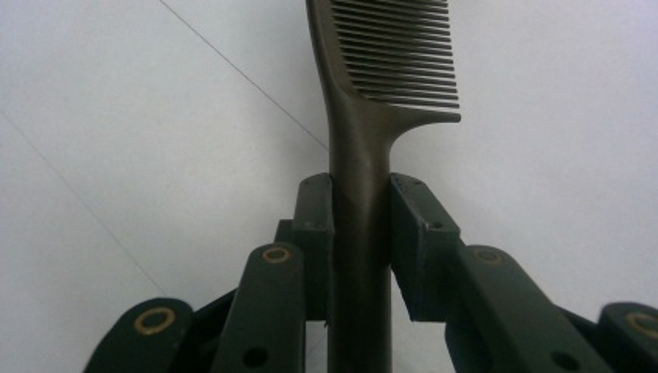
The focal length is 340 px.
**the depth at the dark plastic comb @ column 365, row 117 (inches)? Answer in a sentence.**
In this image, the depth of the dark plastic comb @ column 365, row 117 is roughly 3.6 inches.

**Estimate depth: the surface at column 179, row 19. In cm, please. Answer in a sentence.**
The camera sees the surface at column 179, row 19 at a depth of 17.3 centimetres.

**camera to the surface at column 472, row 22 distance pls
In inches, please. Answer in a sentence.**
The surface at column 472, row 22 sits 7.1 inches from the camera.

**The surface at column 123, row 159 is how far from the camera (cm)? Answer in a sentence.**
The surface at column 123, row 159 lies at roughly 15.1 centimetres from the camera.

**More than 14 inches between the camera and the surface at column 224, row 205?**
no

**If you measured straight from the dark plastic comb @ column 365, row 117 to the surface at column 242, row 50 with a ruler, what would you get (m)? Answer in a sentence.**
The 3D distance between the dark plastic comb @ column 365, row 117 and the surface at column 242, row 50 comes to 0.106 metres.

